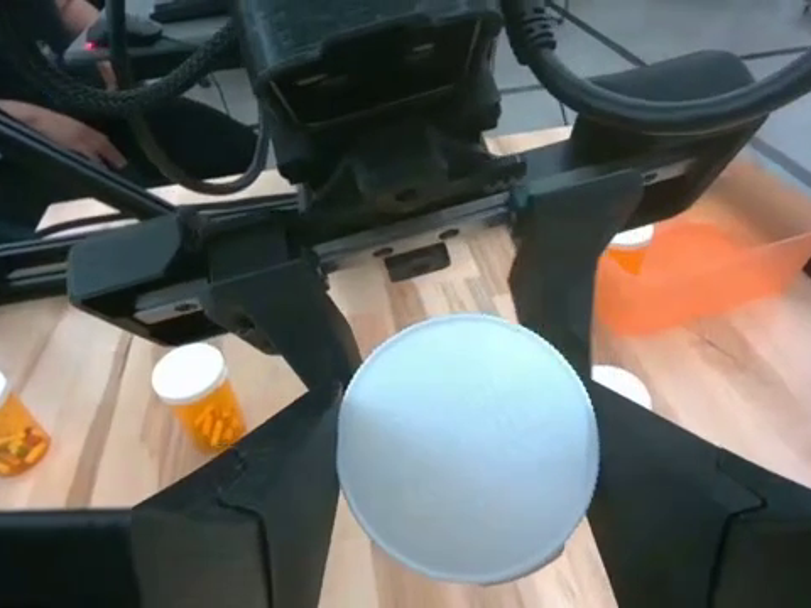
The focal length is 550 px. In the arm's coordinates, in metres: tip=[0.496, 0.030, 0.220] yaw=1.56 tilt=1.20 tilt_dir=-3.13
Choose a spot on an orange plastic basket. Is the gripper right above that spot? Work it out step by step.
Orange plastic basket: pixel (752, 260)
Where the gripper would land: (457, 398)
Gap right in the picture ≈ 0.241 m
Gap up in the picture ≈ 0.259 m
Picture right, in the arm's axes = (cos(yaw), sin(yaw)) = (cos(1.56), sin(1.56)) = (0.011, 1.000)
Picture up, in the arm's axes = (-sin(yaw), cos(yaw)) = (-1.000, 0.011)
Move = gap right × picture right + gap up × picture up = 0.241 × (0.011, 1.000) + 0.259 × (-1.000, 0.011) = (-0.256, 0.244) m
New position = tip + move = (0.496, 0.030) + (-0.256, 0.244) = (0.240, 0.274) m
Length of the move = √((-0.256)² + 0.244²) = 0.354 m
Lined up (within 0.02 m)? 0.354 ≥ 0.02, so no
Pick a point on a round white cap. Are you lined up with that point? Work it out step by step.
Round white cap: pixel (190, 370)
Where the gripper would land: (457, 398)
Gap right in the picture ≈ -0.158 m
Gap up in the picture ≈ 0.161 m
Picture right, in the arm's axes = (cos(yaw), sin(yaw)) = (cos(1.56), sin(1.56)) = (0.011, 1.000)
Picture up, in the arm's axes = (-sin(yaw), cos(yaw)) = (-1.000, 0.011)
Move = gap right × picture right + gap up × picture up = -0.158 × (0.011, 1.000) + 0.161 × (-1.000, 0.011) = (-0.163, -0.156) m
New position = tip + move = (0.496, 0.030) + (-0.163, -0.156) = (0.333, -0.126) m
Length of the move = √((-0.163)² + (-0.156)²) = 0.226 m
Lined up (within 0.02 m)? 0.226 ≥ 0.02, so no
